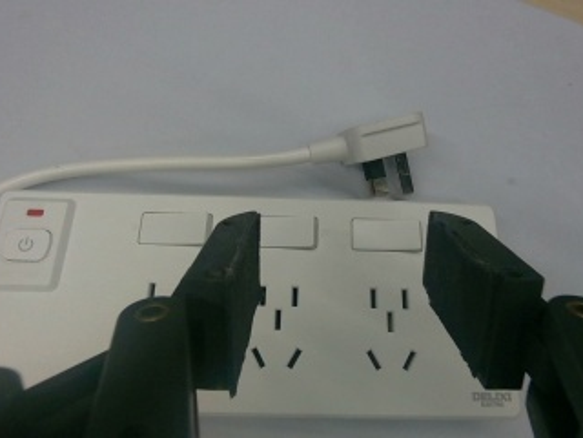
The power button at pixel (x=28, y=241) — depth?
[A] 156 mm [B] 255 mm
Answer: [A] 156 mm
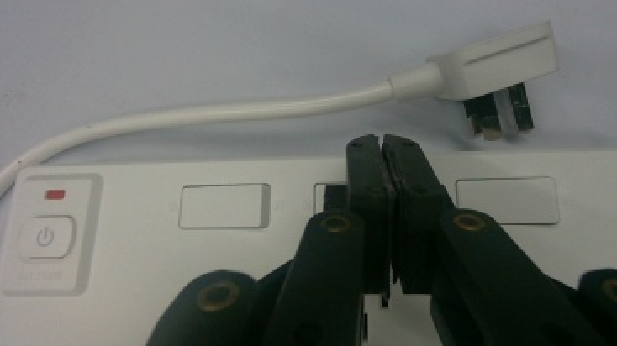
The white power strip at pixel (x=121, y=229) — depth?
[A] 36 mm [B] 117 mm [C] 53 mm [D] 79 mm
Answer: [B] 117 mm
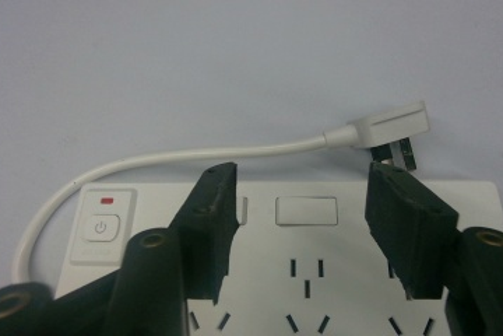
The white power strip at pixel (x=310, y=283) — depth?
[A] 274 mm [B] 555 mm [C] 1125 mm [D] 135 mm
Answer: [D] 135 mm
